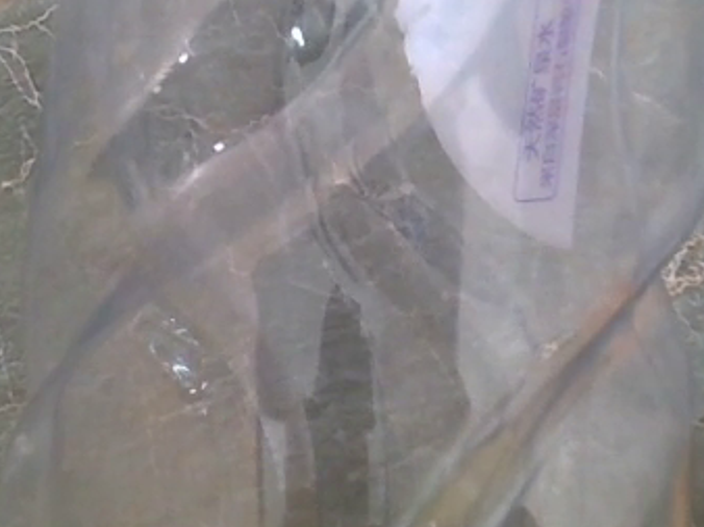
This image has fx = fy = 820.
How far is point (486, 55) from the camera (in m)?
0.13
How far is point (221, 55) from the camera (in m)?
0.13
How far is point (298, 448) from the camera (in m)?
0.12
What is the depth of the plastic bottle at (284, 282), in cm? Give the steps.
Physical span ≈ 10.2 cm
Opposite edges: (32, 264), (669, 311)
Span in pixels = √((669 - 32)² + (311 - 264)²) = 639 px
Depth = focal length × physical span / span in pixels = 820 × 10.2 / 639 = 13.1 cm
